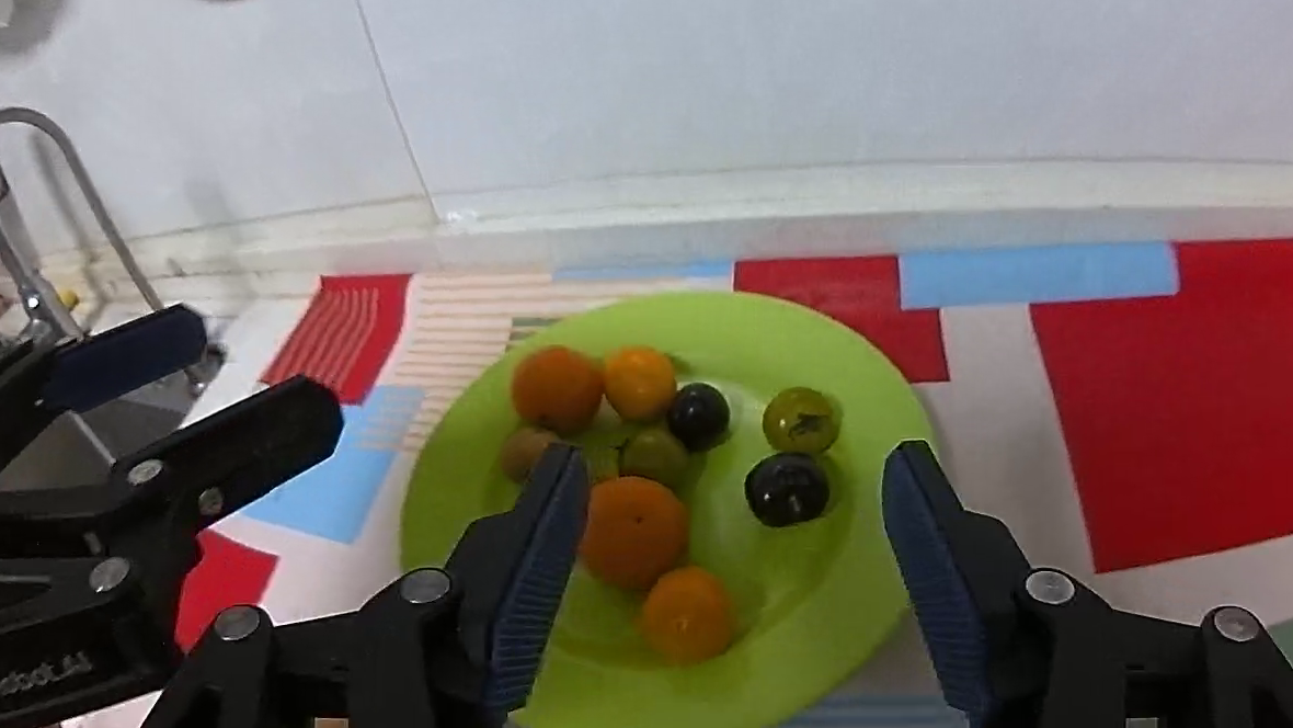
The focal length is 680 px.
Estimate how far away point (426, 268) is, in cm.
39.3
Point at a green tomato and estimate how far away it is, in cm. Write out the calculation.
Pixel: (801, 422)
Endpoints: (763, 416), (838, 424)
Span in the image = √((838 - 763)² + (424 - 416)²) = 75 px
Actual span ≈ 3.0 cm
Depth = focal length · actual span / span in the image = 680 · 3.0 / 75 = 27.2 cm
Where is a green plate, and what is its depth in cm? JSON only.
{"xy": [820, 591], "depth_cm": 21.3}
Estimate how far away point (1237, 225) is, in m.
0.305
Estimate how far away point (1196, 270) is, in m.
0.306
